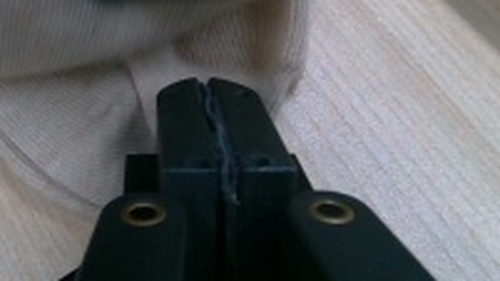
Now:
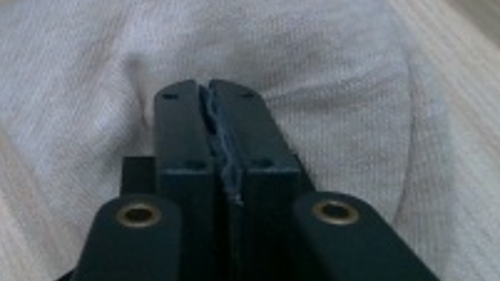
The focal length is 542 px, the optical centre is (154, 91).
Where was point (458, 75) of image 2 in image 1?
out of view
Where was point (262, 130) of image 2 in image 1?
on the gripper
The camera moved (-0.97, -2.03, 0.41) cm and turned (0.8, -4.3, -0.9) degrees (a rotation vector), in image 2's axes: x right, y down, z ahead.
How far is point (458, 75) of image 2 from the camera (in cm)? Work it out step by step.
Same point in image 1: out of view, so can't triangulate
Estimated depth: about 12.4 cm
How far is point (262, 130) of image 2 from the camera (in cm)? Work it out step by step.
Same point in image 1: it moves with the camera, so can't triangulate
Estimated depth: about 7.5 cm
